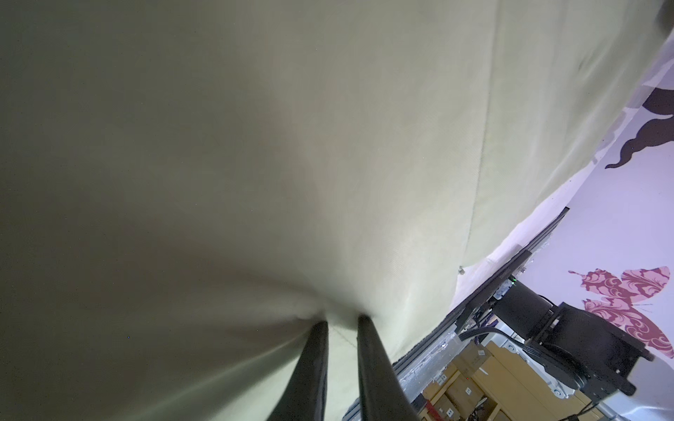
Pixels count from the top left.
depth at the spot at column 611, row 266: 50.0 cm
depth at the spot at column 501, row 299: 35.5 cm
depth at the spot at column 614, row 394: 25.6 cm
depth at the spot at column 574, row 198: 52.6 cm
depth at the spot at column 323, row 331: 8.4 cm
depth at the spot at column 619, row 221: 47.8 cm
